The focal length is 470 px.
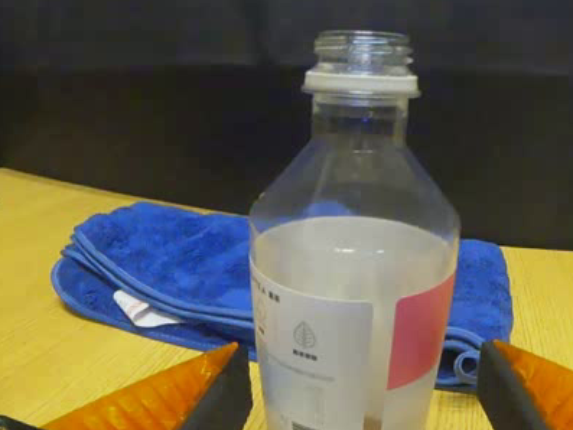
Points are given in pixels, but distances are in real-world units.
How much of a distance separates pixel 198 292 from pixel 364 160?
0.224 m

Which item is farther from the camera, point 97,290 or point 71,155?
point 71,155

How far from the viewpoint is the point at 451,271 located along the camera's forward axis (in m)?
0.107

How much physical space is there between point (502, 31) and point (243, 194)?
31.6 cm

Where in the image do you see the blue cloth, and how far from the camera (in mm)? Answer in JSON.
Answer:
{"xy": [188, 269], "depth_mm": 329}

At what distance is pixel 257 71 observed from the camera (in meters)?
0.422

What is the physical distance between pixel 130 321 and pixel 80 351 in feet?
0.146

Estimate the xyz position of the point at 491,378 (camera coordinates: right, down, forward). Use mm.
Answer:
(62, 61, 128)

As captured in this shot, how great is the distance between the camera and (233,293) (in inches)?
11.57

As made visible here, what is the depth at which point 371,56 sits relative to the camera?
0.097m

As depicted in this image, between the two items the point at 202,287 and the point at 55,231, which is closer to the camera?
the point at 202,287

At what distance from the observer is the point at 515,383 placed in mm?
112

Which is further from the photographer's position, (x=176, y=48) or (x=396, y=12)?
(x=176, y=48)

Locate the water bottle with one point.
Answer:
(354, 305)

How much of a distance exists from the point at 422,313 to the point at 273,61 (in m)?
0.365

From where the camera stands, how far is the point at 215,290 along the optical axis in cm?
29.9

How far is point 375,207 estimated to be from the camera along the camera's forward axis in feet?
0.325

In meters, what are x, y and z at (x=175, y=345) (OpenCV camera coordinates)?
(-0.073, 0.096, 0.282)

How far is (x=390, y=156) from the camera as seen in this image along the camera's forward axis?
0.336 feet
